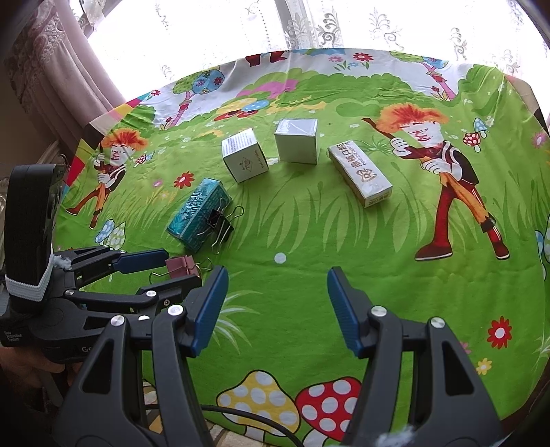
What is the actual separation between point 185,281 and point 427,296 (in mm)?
185

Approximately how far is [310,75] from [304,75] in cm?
1.3

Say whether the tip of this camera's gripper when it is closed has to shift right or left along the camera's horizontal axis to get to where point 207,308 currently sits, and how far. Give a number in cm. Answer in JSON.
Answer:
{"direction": "left", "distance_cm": 3.2}

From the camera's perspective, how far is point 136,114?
1.419 feet

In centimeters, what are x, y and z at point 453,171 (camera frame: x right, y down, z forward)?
(20.0, -4.8, 17.7)

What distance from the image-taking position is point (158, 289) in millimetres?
124

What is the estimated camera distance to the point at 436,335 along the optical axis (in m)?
0.053

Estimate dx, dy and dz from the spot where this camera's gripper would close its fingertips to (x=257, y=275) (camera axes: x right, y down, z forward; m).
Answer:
(-0.018, 0.015, 0.041)

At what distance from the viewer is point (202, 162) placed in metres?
0.291

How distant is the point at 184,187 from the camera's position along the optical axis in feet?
0.868

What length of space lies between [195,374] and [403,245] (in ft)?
0.671

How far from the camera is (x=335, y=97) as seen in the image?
312mm

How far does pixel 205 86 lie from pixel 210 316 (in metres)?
0.567

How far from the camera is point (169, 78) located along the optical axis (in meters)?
0.521

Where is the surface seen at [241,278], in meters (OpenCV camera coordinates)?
(-0.031, 0.055, 0.172)

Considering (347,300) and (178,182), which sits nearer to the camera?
(347,300)

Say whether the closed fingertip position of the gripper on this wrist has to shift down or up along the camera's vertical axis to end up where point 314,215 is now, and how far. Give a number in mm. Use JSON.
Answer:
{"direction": "up", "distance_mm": 35}

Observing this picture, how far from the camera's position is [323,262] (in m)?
0.163

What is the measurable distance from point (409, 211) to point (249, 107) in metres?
0.337

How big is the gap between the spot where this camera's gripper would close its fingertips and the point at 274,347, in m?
0.062

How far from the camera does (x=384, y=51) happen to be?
1.089 ft

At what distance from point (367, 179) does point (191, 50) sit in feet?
2.093

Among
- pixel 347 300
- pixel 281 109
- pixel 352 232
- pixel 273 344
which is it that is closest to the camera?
pixel 347 300

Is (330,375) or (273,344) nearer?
(330,375)

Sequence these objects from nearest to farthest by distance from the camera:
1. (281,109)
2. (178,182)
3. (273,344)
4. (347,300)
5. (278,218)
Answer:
(347,300) < (273,344) < (278,218) < (178,182) < (281,109)

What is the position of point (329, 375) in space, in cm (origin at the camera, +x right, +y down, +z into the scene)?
(3.5, 11.2, 11.1)

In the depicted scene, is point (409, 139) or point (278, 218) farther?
point (409, 139)
